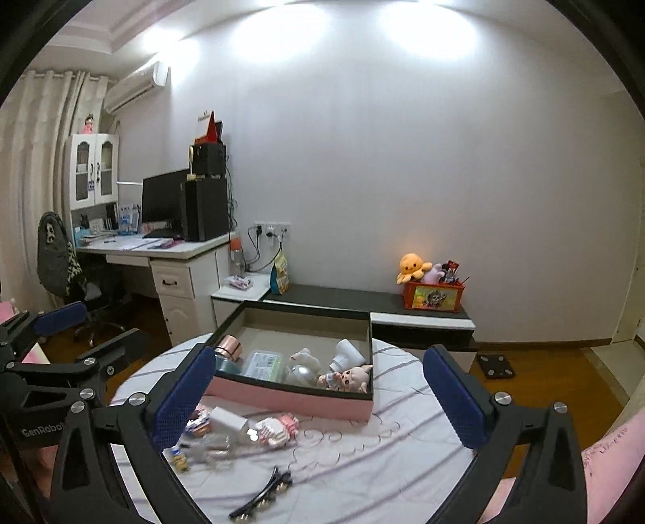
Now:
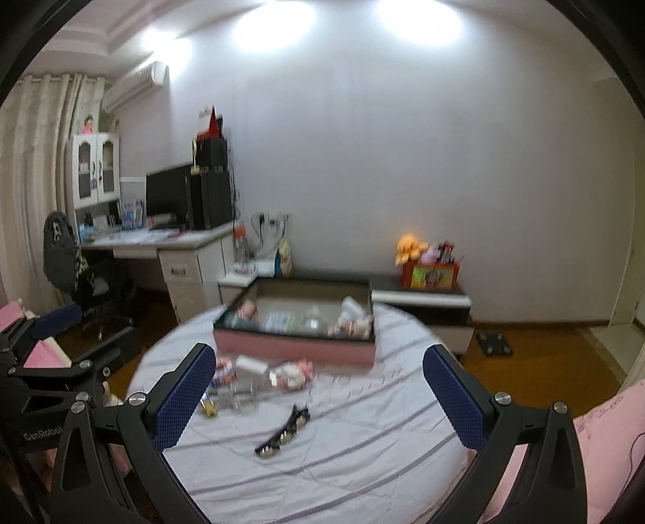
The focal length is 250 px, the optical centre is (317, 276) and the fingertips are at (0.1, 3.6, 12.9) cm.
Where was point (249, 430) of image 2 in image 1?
[223, 492]
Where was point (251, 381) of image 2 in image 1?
[227, 436]
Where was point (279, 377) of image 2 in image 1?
[259, 433]
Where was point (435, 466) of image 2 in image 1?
out of view
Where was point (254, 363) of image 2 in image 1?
[231, 416]
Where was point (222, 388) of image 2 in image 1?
[196, 441]
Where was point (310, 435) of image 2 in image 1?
[292, 503]
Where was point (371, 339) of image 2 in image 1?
[368, 394]
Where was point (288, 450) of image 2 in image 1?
[266, 519]
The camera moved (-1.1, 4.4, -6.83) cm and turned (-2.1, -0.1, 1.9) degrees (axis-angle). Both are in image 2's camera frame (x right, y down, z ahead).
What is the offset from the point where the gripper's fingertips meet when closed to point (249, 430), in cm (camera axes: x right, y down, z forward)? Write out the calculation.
Same point in image 1: (223, 492)
Lens distortion: too large to triangulate
Depth ≈ 26.1 cm
Right of the camera ≈ -8.5 cm
Down from the camera ≈ 19.4 cm
Offset = (right, down, depth) − fingertips = (-8.5, 19.4, 26.1) − (0.1, 3.6, 12.9) = (-8.6, 15.8, 13.2) cm
Between the fingers? no
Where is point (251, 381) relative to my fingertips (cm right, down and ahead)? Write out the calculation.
Same point in image 1: (227, 436)
Lens distortion: too large to triangulate
Depth ≈ 32.7 cm
Right of the camera ≈ -9.4 cm
Down from the camera ≈ 15.2 cm
Offset = (right, down, depth) − fingertips = (-9.4, 15.2, 32.7) − (0.1, 3.6, 12.9) = (-9.5, 11.6, 19.8) cm
Between the fingers? no
